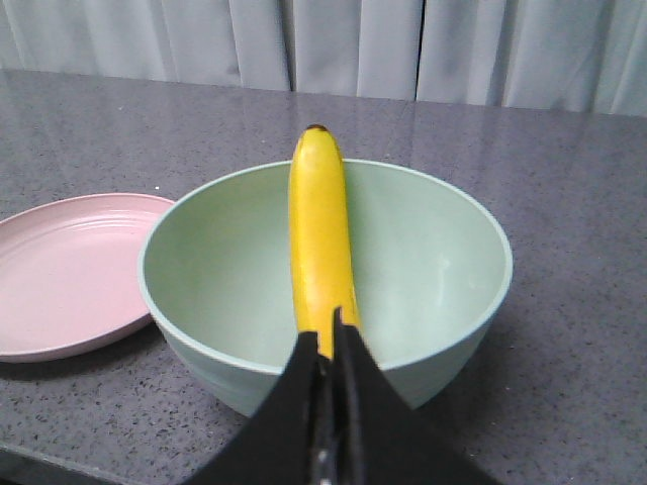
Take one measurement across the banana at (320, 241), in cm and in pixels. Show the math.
Physical size ≈ 3.8 cm
Endpoints: (290, 245), (349, 239)
Size in the image = √((349 - 290)² + (245 - 239)²) = 59 px
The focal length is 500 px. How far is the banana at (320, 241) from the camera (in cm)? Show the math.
Distance = focal length · physical size / size in the image = 500 · 3.8 / 59 = 32.2 cm
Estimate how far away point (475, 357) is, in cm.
33.2
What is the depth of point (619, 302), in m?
0.38
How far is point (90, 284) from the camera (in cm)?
39.7
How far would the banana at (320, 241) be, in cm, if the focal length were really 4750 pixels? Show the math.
Distance = focal length · physical size / size in the image = 4750 · 3.8 / 59 = 305.9 cm
